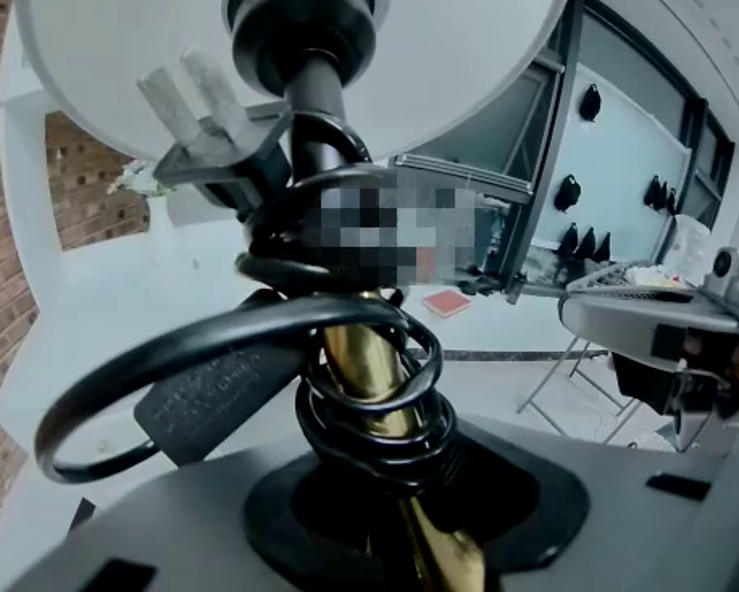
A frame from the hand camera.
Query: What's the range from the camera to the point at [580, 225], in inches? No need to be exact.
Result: 52 inches.
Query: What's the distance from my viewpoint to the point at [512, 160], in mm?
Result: 1348 millimetres.
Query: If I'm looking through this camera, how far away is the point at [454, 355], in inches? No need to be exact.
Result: 58 inches.
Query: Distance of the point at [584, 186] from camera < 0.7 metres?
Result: Nope.
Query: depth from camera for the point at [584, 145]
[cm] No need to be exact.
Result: 106 centimetres.
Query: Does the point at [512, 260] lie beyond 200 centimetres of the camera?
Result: Nope.
